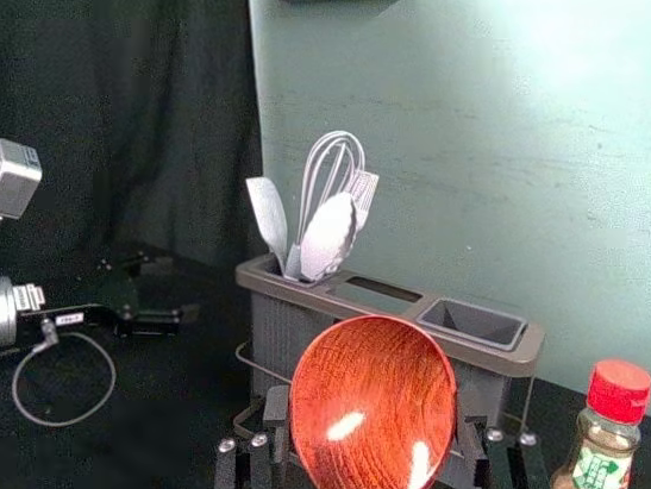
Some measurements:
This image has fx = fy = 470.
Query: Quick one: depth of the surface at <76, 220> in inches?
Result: Roughly 34.2 inches.
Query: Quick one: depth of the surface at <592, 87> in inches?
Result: Roughly 27.2 inches.
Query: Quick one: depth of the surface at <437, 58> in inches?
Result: Roughly 31.8 inches.
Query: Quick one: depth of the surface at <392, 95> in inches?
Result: Roughly 34.4 inches.
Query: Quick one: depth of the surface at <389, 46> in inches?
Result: Roughly 33.5 inches.
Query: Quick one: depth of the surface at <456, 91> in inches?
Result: Roughly 31.7 inches.
